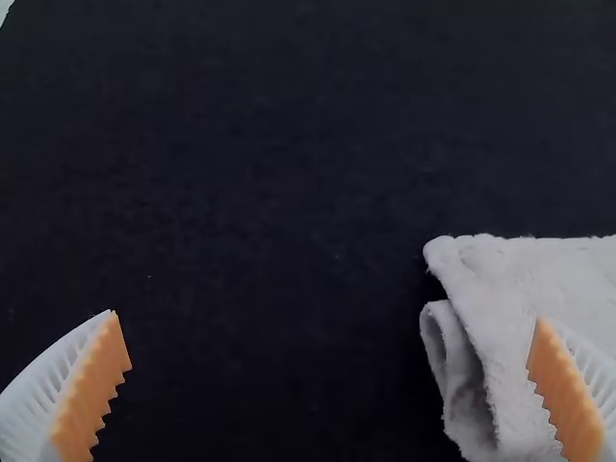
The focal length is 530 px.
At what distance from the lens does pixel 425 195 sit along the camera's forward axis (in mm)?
227

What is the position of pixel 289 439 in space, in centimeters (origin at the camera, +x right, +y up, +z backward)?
(-1.5, -6.8, -17.0)

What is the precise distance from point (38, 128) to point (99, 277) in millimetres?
96

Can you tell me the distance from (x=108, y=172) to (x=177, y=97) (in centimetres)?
5.2

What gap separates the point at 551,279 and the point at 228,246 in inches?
4.95

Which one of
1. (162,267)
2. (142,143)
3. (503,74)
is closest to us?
(162,267)

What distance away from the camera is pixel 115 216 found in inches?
8.03

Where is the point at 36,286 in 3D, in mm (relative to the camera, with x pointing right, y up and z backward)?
(-120, -19, -183)

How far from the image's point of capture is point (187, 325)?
0.19m

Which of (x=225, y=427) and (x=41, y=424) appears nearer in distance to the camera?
(x=41, y=424)

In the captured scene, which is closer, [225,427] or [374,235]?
[225,427]

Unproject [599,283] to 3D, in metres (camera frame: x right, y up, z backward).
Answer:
(0.111, -0.018, -0.195)

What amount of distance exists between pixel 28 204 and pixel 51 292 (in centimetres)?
4.7

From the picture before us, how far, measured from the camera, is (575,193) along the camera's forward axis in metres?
0.24

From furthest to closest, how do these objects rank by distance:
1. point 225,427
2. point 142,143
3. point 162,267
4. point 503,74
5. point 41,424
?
point 503,74 → point 142,143 → point 162,267 → point 225,427 → point 41,424

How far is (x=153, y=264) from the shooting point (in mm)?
196

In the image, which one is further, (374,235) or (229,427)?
(374,235)

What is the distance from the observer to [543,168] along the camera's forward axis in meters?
0.25

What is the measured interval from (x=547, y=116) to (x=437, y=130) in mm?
72

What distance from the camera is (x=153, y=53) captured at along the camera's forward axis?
0.25 meters

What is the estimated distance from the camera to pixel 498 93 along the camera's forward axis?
268 mm

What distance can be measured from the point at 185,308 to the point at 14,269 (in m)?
0.08

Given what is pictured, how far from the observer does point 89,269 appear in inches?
7.51
